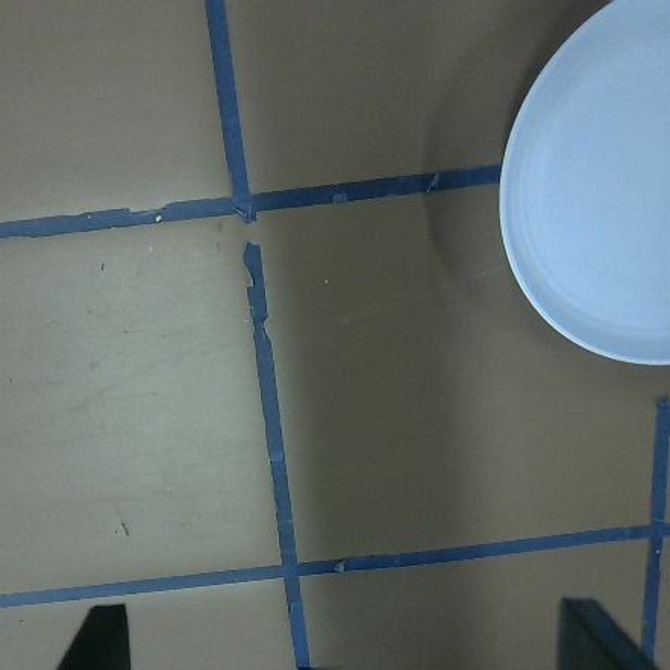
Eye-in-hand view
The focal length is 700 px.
- Need to align with the plate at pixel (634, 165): what's my horizontal and vertical correction? (in centimeters)
- right: 18.1 centimeters, up: 14.3 centimeters
- Guess how far the plate is from the lens. (in centimeters)
- 38.6 centimeters
